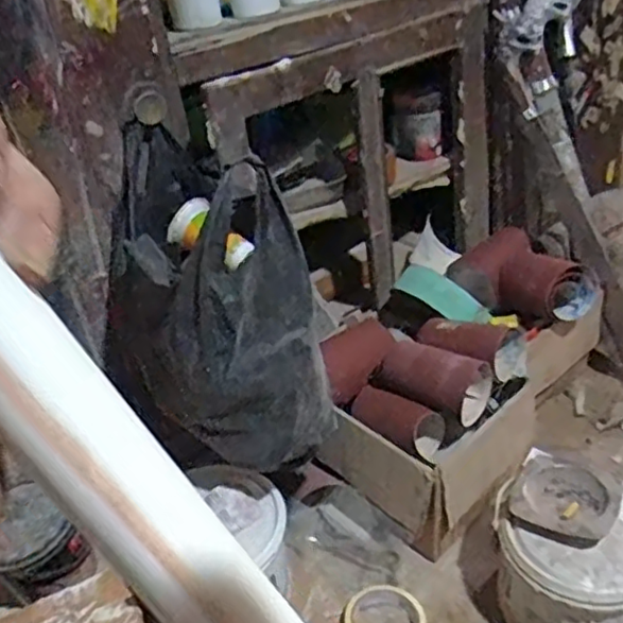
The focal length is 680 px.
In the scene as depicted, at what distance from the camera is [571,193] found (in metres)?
1.088

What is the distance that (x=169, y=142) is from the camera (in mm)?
831

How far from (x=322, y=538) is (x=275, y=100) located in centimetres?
57.6

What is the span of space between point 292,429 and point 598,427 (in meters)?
0.595

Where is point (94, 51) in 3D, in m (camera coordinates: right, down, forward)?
(-0.237, -0.285, 0.760)

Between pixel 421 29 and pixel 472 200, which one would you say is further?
pixel 472 200

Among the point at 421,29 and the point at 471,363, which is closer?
the point at 471,363

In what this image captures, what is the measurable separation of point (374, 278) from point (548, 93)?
40.6 centimetres

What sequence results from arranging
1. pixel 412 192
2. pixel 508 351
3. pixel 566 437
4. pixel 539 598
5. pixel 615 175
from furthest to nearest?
pixel 615 175 → pixel 412 192 → pixel 566 437 → pixel 508 351 → pixel 539 598

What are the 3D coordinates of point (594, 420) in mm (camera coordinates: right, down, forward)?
(457, 176, 1087)

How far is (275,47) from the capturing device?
0.911m

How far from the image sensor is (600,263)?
3.635 ft

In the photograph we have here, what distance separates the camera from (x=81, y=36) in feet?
2.459

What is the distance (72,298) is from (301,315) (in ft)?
1.089

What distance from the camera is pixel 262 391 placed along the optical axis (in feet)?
2.296

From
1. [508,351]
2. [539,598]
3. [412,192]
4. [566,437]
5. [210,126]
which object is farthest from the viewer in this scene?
[412,192]

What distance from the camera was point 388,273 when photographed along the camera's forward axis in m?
1.087

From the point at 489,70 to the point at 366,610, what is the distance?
828 mm

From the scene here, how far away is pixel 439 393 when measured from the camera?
33.02 inches

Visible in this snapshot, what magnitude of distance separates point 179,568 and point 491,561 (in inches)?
33.59

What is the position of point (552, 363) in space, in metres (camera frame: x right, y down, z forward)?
(0.377, 0.081, 1.057)

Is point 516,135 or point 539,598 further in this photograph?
point 516,135

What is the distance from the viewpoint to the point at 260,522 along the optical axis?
0.791 metres
